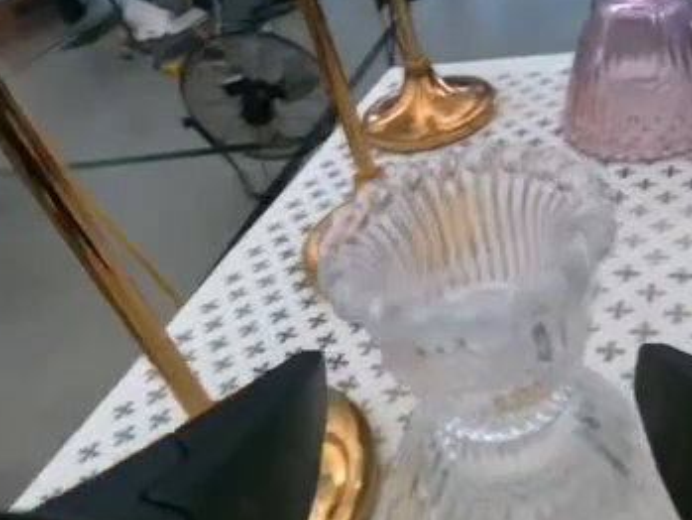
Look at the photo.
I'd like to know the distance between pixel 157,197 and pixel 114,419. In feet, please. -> 8.5
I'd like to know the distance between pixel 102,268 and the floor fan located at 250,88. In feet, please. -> 7.2
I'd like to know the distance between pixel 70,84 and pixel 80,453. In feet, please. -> 15.4
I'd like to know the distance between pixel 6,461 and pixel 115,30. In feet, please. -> 13.3
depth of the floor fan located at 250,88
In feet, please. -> 7.3
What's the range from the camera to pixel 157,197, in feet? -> 8.8
